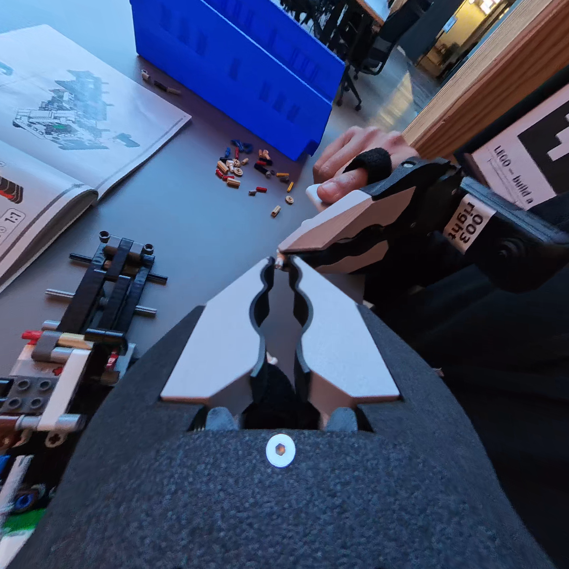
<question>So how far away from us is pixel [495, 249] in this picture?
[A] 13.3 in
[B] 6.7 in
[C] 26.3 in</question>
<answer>B</answer>
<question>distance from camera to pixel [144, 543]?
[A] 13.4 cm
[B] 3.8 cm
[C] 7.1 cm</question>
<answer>B</answer>
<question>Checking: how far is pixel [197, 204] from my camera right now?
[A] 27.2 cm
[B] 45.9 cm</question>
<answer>A</answer>
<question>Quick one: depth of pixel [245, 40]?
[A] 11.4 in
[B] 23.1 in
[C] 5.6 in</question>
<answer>A</answer>
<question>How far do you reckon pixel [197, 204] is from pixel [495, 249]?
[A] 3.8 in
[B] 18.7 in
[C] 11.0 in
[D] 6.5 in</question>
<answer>C</answer>
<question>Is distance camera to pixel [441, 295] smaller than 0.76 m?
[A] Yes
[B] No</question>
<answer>A</answer>
